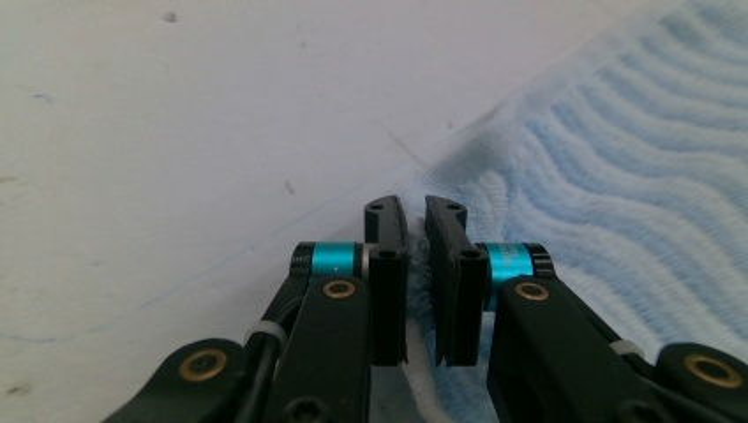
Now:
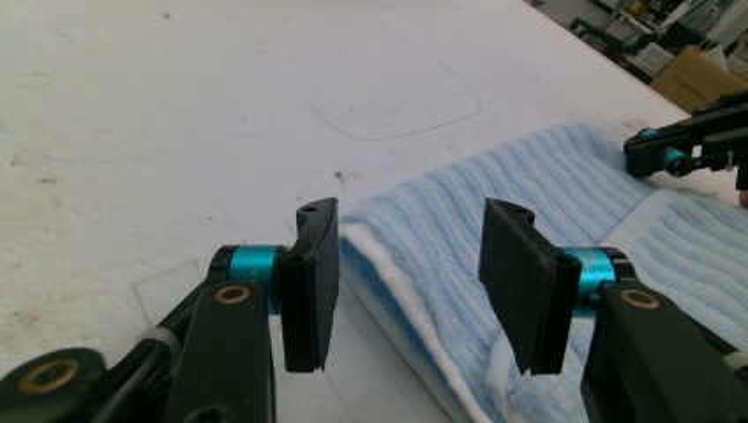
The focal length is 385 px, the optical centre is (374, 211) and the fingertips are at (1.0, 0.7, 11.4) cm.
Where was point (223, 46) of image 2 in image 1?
[251, 49]
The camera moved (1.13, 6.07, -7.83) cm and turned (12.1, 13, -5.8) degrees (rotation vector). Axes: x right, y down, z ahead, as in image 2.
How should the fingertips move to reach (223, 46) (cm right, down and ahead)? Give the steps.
Match in image 1: (251, 49)
Lens distortion: small
Without the rotation = (251, 49) rotated by (-12.1, -13, 5.8) degrees = (172, 111)
Disparity in y = 111 − 46 = 65 px
Pixels from centre = 111 − 211 = -100 px
Depth = (focal length × move down − pixels from centre × move ahead) / disparity = (385 × 6.07 − (-100) × (-7.83)) / 65 = (2336.95 − 783) / 65 = 1553.95 / 65 = 23.9 cm
Right of the camera = (x − centre x) × depth / focal length = (223 − 374) × 23.9 / 385 = -9.4 cm
Down from the camera = (y − centre y) × depth / focal length = (46 − 211) × 23.9 / 385 = -10.2 cm
From the fingertips = (right, down, depth) − fingertips = (-9.4, -10.2, 23.9) − (1.0, 0.7, 11.4) = (-10.4, -10.9, 12.5) cm
Would the fingertips close on that exact spot? no
